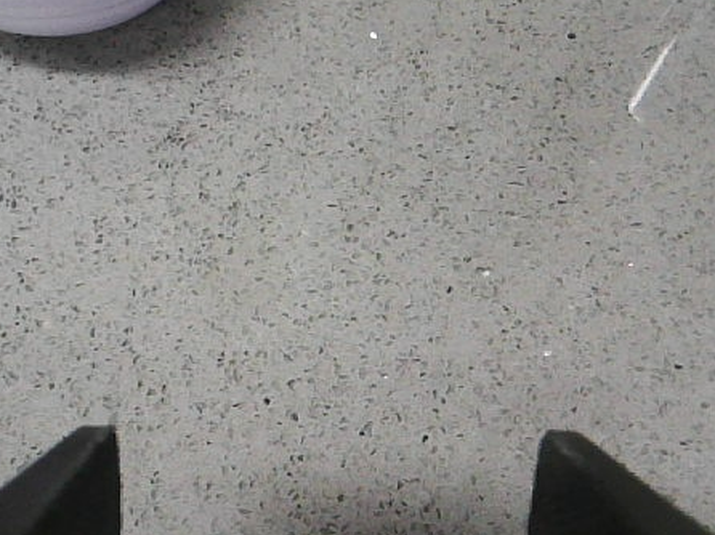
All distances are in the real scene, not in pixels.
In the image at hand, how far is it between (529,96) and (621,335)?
10.5cm

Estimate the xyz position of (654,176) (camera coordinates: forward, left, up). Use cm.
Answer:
(31.4, -11.4, 3.5)

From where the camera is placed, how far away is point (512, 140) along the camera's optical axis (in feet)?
1.028

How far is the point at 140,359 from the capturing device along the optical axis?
0.255m

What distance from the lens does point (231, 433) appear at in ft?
0.813

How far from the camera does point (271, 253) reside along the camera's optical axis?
0.278 meters

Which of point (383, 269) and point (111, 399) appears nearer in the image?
point (111, 399)

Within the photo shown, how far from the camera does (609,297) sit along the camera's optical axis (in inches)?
11.30

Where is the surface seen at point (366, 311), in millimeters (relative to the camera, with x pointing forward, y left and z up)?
(273, -3, -15)

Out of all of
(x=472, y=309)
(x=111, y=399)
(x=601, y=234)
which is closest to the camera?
(x=111, y=399)

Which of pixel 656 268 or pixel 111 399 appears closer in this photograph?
pixel 111 399

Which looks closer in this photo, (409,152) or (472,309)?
(472,309)

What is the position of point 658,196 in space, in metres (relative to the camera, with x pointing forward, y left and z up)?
(0.310, -0.114, 0.027)

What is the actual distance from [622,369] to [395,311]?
0.080 m

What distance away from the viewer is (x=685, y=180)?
31.5 cm

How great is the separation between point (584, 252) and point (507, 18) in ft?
0.369

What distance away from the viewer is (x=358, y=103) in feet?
1.026

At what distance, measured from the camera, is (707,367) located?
27.9 cm

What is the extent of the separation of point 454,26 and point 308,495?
203 mm

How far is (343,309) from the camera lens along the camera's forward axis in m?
0.272

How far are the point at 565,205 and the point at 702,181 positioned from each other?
5.8 cm

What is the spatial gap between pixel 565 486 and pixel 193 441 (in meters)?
0.162

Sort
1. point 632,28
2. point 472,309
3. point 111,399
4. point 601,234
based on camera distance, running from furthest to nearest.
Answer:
1. point 632,28
2. point 601,234
3. point 472,309
4. point 111,399
